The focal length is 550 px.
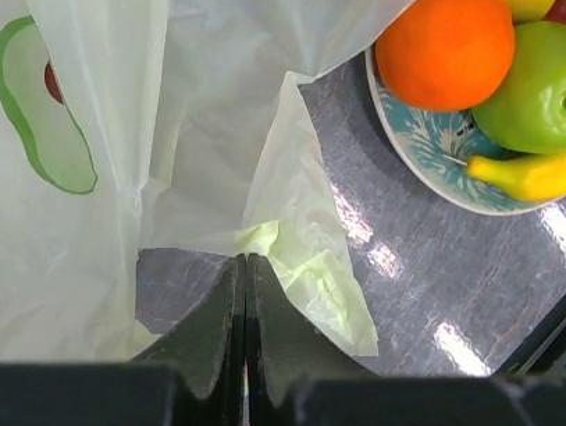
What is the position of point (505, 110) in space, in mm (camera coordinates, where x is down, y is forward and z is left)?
(-61, 330, -132)

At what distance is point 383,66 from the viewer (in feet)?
1.02

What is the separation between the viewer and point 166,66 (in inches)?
11.81

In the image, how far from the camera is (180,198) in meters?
0.32

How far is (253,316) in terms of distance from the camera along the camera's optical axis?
104mm

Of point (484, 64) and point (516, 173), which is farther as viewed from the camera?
point (516, 173)

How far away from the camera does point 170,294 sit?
1.098 feet

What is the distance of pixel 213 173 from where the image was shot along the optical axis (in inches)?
12.37

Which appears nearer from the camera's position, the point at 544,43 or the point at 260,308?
the point at 260,308

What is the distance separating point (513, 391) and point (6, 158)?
28.1cm

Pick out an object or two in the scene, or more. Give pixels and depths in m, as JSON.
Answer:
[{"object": "limp plastic bag", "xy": [10, 31], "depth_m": 0.253}, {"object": "desk", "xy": [412, 270], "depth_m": 0.391}]

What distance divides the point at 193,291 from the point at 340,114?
147mm

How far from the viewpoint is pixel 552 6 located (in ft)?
1.18

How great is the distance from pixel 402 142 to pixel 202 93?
0.13 meters

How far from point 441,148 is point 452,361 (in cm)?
16.1

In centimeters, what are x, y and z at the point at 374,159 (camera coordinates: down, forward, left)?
(-3.6, 37.0, -6.1)

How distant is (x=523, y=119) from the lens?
325 mm

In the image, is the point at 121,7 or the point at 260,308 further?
the point at 121,7
